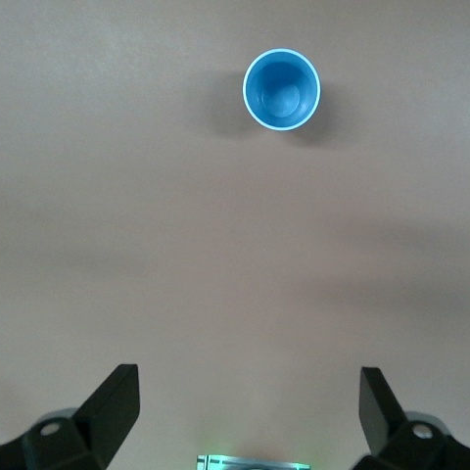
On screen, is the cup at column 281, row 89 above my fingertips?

Yes.

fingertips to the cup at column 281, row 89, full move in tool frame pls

Right: 19 millimetres, up: 207 millimetres and forward: 338 millimetres.

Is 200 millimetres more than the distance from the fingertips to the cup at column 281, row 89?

No.

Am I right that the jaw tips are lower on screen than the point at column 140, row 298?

Yes.

